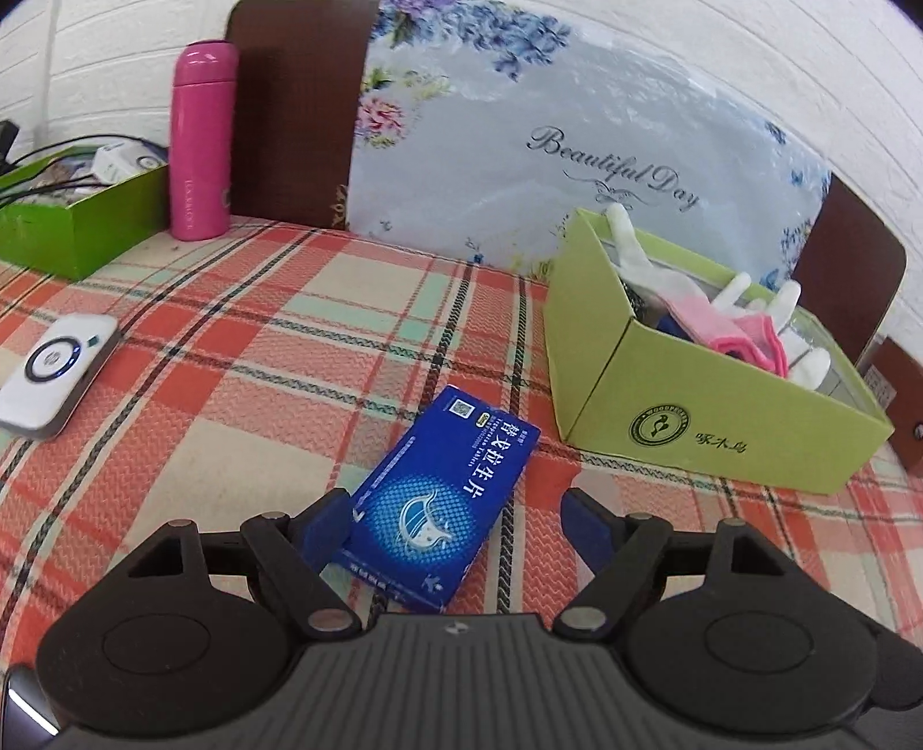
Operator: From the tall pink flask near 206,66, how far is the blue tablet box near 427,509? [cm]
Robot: about 39.0 centimeters
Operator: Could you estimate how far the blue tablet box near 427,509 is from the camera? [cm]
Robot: about 16.8 centimeters
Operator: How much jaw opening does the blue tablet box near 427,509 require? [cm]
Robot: about 5.4 centimeters
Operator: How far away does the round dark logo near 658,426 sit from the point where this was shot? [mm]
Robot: about 216 millimeters
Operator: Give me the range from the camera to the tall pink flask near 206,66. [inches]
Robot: about 9.5 inches
